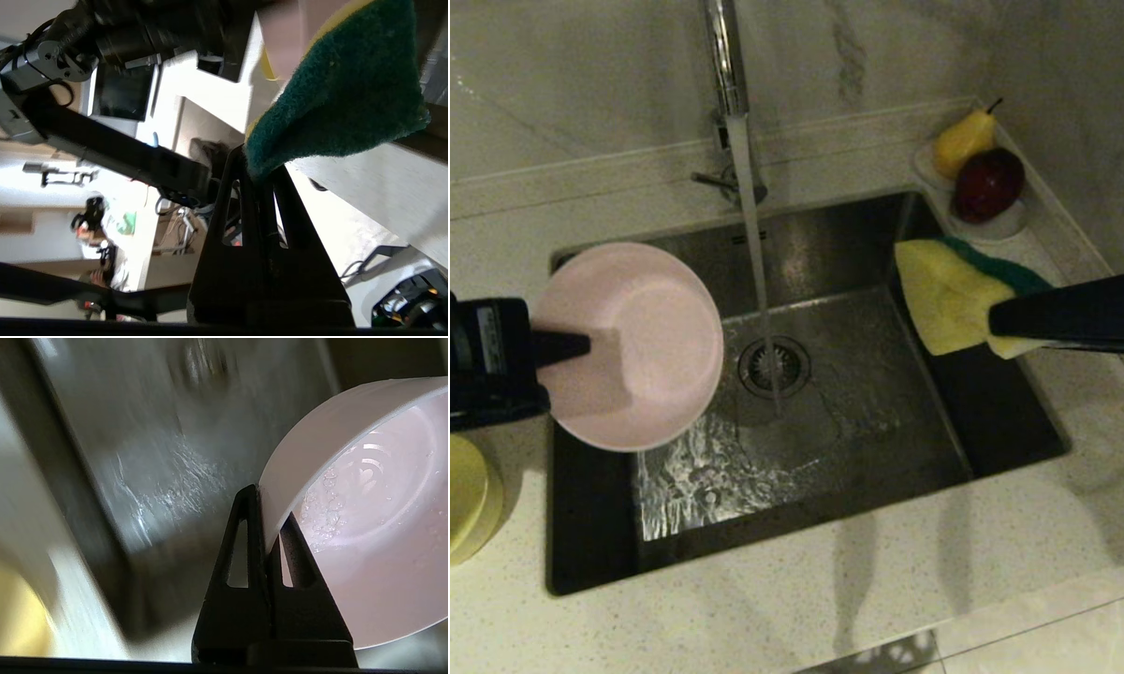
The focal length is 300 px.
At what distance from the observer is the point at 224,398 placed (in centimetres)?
53.2

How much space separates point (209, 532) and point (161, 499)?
0.10m

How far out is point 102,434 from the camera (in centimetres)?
47.3

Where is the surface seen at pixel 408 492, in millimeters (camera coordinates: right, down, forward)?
(107, -8, 173)

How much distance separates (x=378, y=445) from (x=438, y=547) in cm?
6.7

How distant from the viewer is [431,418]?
14.2cm

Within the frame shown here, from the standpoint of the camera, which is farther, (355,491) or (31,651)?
(31,651)

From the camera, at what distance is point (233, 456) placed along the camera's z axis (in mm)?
539

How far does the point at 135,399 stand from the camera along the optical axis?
1.597 feet

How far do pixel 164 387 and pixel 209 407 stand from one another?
81 mm

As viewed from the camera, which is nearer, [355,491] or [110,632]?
[355,491]

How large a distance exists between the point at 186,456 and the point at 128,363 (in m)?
0.17

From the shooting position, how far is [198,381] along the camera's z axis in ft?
1.70

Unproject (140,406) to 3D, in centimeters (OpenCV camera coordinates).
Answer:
(-13.5, -16.1, 49.0)

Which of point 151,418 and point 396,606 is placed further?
point 151,418

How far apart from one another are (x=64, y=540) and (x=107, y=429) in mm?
244

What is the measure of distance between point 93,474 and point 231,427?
0.24 m

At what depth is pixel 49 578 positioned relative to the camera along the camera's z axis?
27.8 cm

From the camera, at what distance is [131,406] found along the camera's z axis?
48.6 centimetres

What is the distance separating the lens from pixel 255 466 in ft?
1.80

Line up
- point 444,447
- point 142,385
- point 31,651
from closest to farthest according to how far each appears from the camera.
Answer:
point 444,447 < point 31,651 < point 142,385

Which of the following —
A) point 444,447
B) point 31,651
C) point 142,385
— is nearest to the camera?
point 444,447

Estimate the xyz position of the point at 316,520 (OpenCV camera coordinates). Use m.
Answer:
(0.054, 0.009, 0.176)
